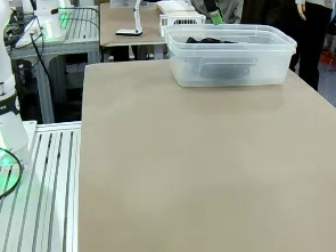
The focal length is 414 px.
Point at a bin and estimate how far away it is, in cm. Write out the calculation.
Pixel: (230, 55)
Endpoints: (168, 57), (294, 52)
Apparent size = sqrt((294 - 168)^2 + (57 - 52)^2) = 126 px
Actual size: about 31.4 cm
Distance from the camera = focal length * actual size / apparent size = 414 * 31.4 / 126 = 103.2 cm
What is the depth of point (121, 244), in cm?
54.9
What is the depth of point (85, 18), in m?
2.366
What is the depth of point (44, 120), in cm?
210.4
